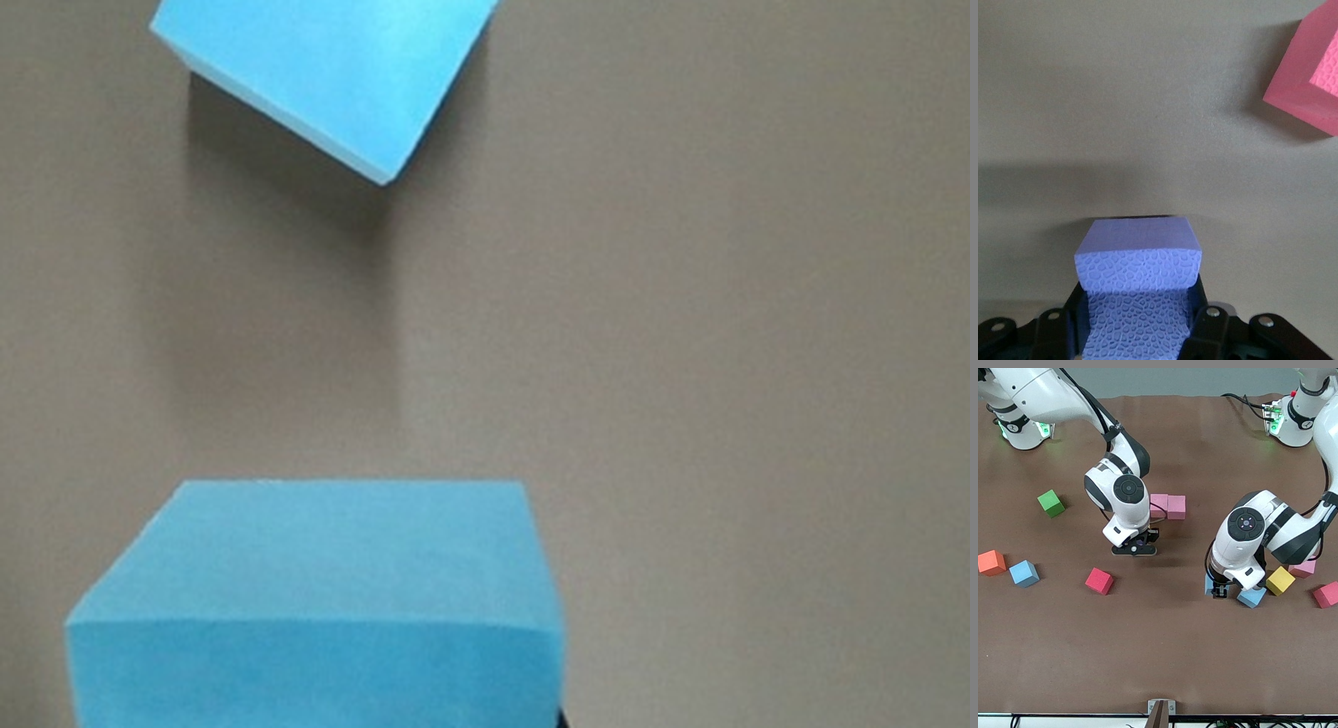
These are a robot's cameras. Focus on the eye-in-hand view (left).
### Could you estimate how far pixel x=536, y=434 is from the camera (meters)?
0.284 meters

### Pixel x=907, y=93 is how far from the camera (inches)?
11.2 inches

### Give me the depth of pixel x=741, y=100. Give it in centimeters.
27.8 centimeters

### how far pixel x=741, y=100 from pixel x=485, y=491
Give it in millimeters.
159 millimeters

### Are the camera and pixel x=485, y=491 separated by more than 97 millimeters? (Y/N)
Y

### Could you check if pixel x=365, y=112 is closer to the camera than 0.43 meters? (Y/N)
Y

